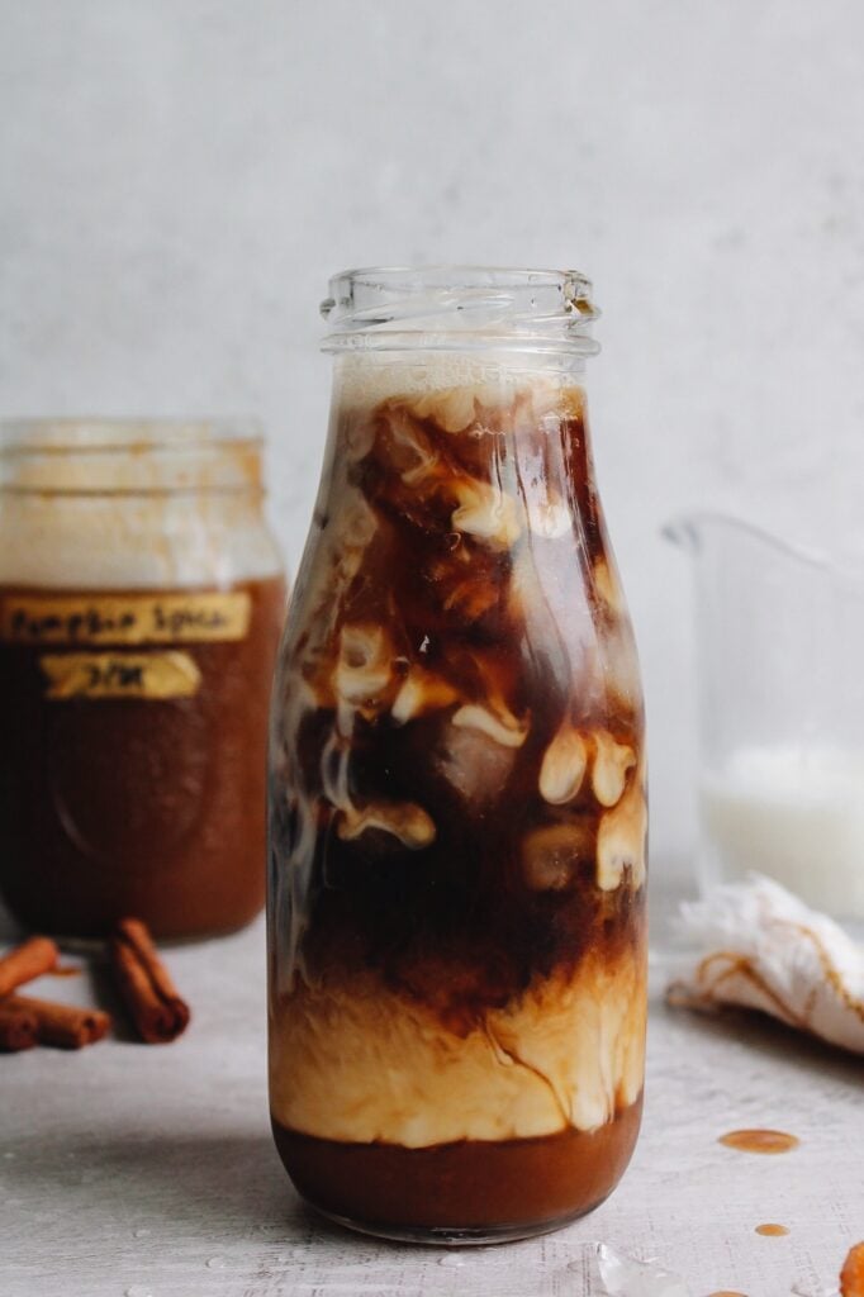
The cinnamon stick seen at (147,984) appears at a camera distance of 0.51 m.
Between the spot at pixel (260,143) and the spot at pixel (504,394), the one that comes first in depth is the spot at pixel (504,394).
Measured from the camera, the farther of the spot at pixel (825,645) and the spot at pixel (451,968) is the spot at pixel (825,645).
The distance from the spot at pixel (260,143) to the cinnamon stick seen at (147,984) is 0.24 m.
The spot at pixel (504,394) lies at a distance from the spot at pixel (825,645) of about 0.21 m.
